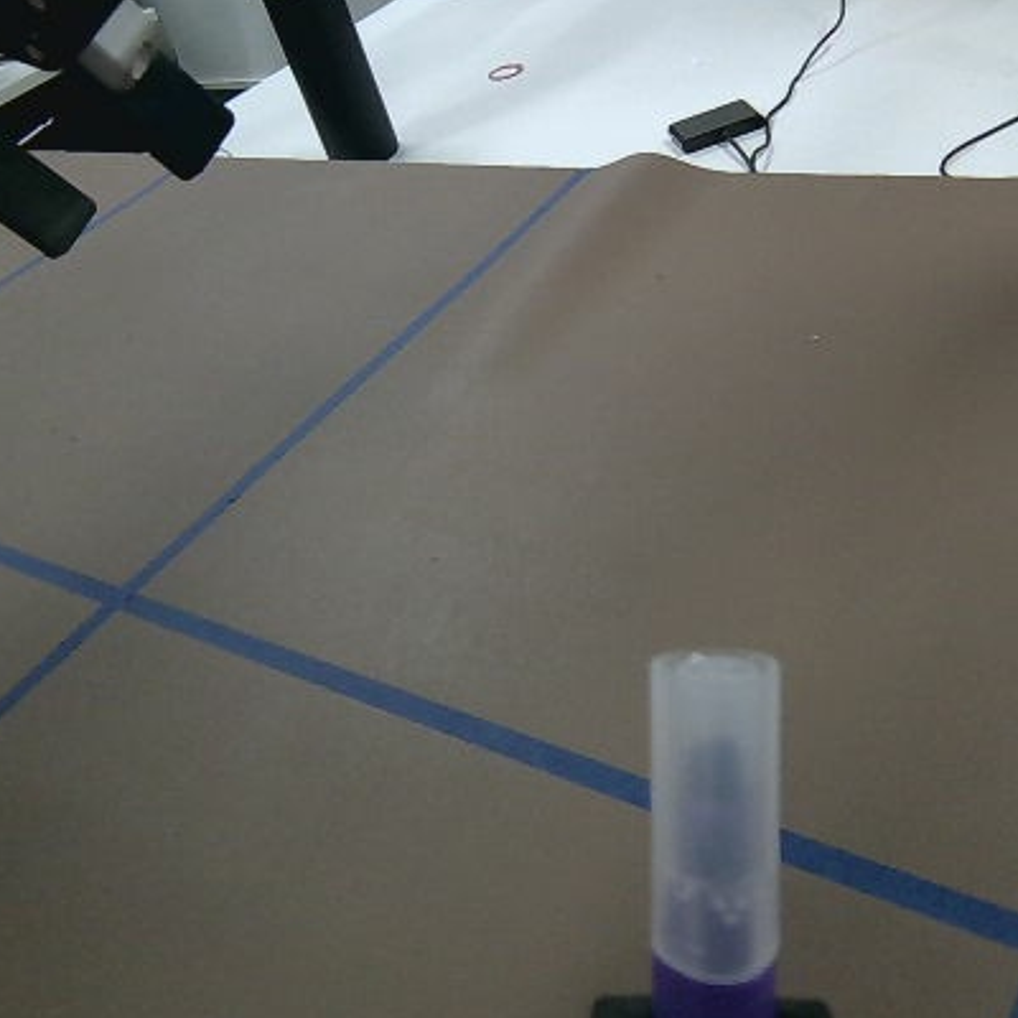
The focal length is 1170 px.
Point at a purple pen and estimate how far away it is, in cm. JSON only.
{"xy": [716, 701], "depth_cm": 15.8}
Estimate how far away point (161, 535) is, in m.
0.551
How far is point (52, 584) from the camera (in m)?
0.541
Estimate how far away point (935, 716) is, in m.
0.365
